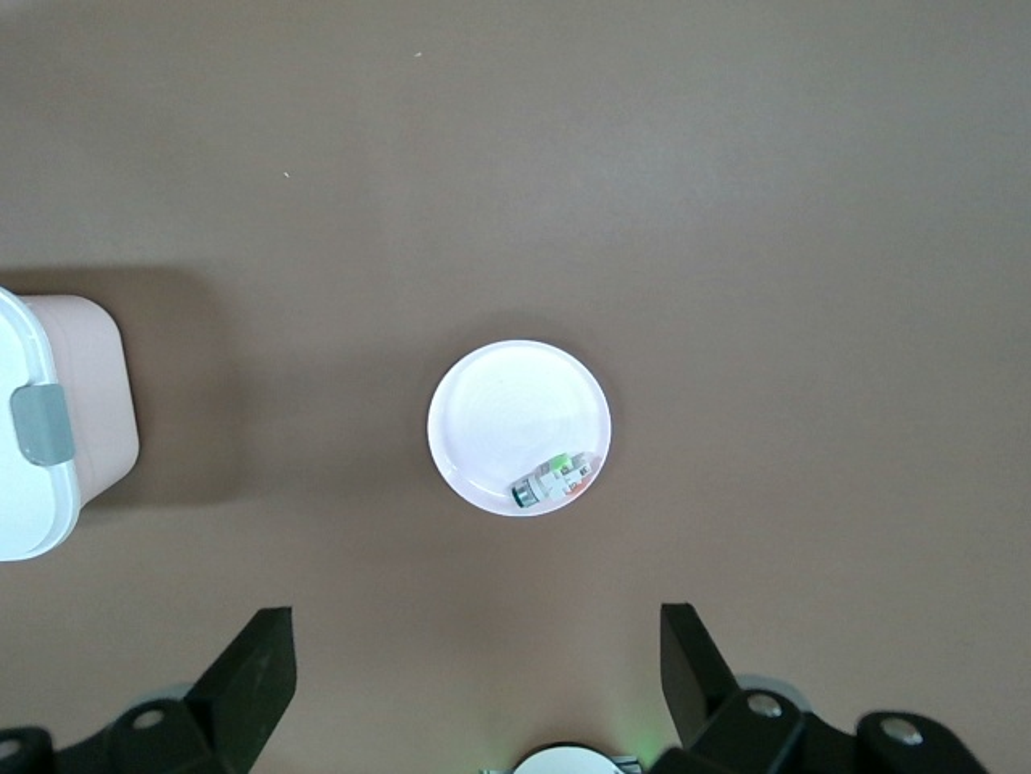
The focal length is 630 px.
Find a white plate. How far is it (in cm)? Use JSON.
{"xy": [517, 403], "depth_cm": 63.8}
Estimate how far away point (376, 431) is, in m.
0.653
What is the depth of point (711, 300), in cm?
61.2
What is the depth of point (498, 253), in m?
0.609
